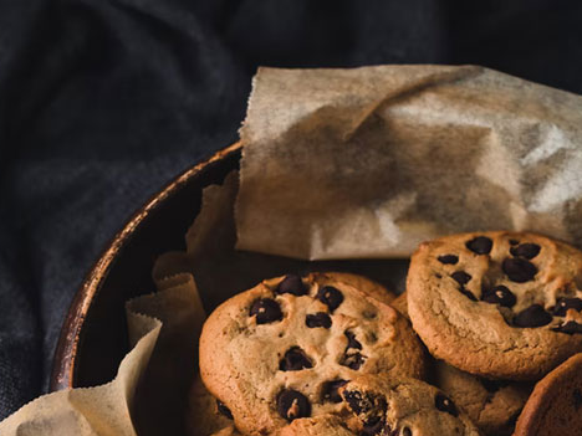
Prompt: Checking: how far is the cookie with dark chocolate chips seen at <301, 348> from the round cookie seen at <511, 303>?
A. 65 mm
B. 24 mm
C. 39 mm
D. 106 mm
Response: A. 65 mm

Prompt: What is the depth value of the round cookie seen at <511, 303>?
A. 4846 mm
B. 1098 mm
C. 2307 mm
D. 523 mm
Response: D. 523 mm

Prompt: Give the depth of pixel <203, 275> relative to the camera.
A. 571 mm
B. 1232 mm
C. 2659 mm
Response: A. 571 mm

